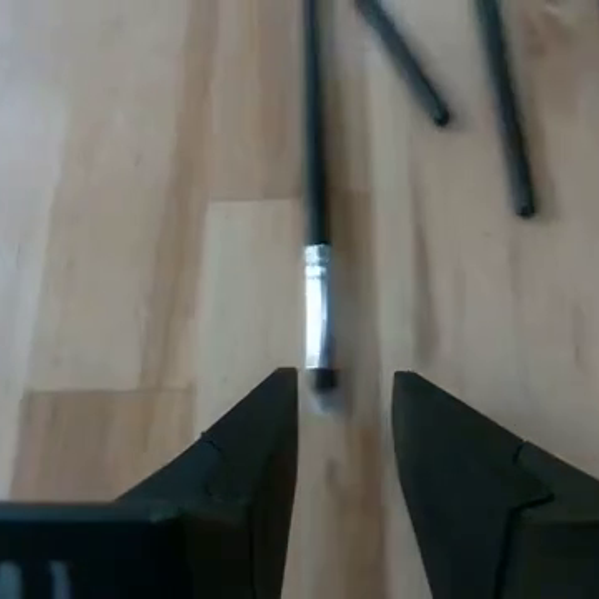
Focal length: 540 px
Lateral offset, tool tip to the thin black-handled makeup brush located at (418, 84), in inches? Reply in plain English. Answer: The left/right gap between the gripper fingers and the thin black-handled makeup brush located at (418, 84) measures 0.8 in to the right.
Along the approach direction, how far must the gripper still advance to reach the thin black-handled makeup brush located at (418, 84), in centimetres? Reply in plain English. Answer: The axial distance from the jaws to the thin black-handled makeup brush located at (418, 84) is 6.1 cm.
